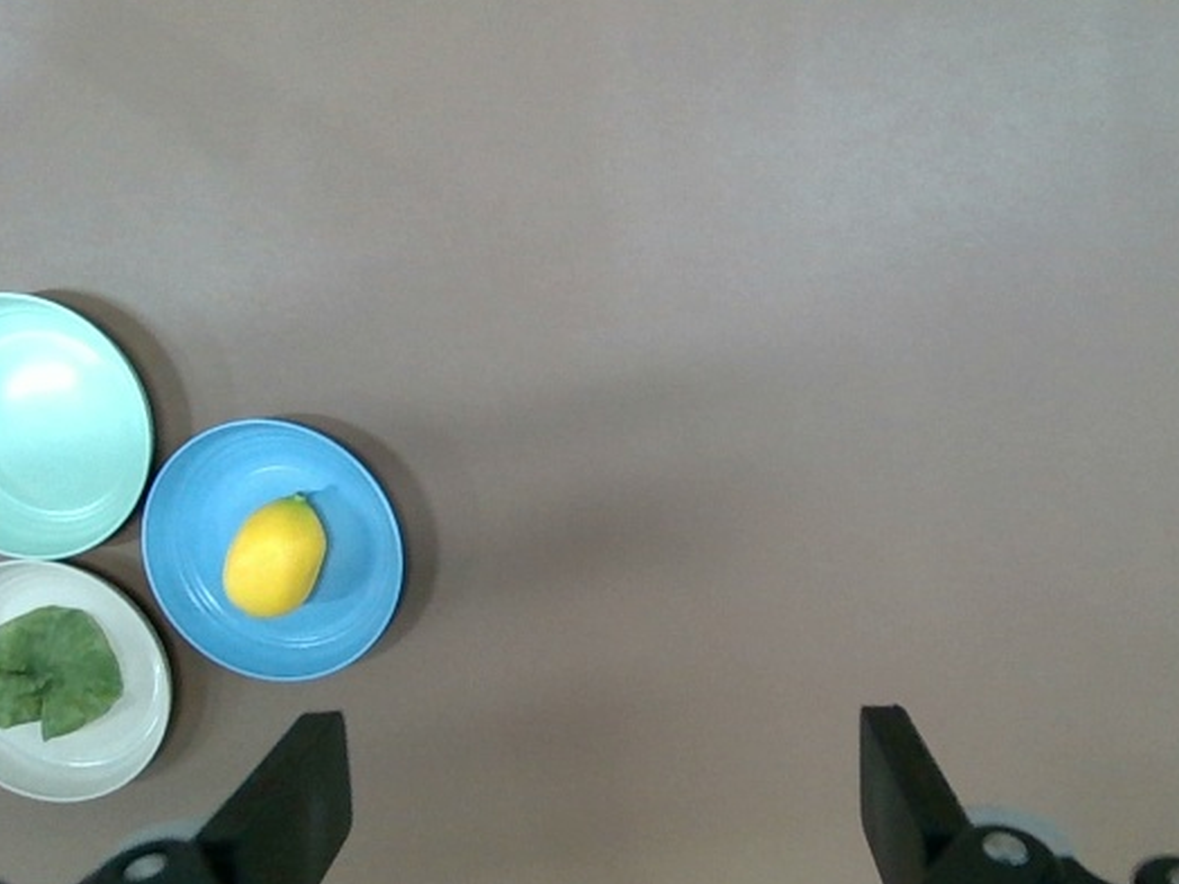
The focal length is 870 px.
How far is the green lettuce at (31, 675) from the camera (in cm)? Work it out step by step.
True span ≈ 8.3 cm
Opposite edges: (31, 612), (31, 720)
Apparent span = 720 - 612 = 108 px
Depth = focal length × true span / apparent span = 870 × 8.3 / 108 = 66.9 cm
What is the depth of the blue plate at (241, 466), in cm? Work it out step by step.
True span ≈ 20.4 cm
Opposite edges: (176, 453), (368, 646)
Apparent span = √((368 - 176)² + (646 - 453)²) = 272 px
Depth = focal length × true span / apparent span = 870 × 20.4 / 272 = 65.2 cm
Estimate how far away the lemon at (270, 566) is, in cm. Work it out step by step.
True span ≈ 8.7 cm
Opposite edges: (251, 615), (299, 496)
Apparent span = √((299 - 251)² + (615 - 496)²) = 128 px
Depth = focal length × true span / apparent span = 870 × 8.7 / 128 = 59.1 cm
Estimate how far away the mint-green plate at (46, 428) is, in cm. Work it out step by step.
True span ≈ 20.0 cm
Opposite edges: (46, 300), (46, 558)
Apparent span = 558 - 300 = 258 px
Depth = focal length × true span / apparent span = 870 × 20.0 / 258 = 67.4 cm
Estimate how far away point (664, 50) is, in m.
0.586
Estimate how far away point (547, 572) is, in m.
0.653
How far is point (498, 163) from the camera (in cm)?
60.9
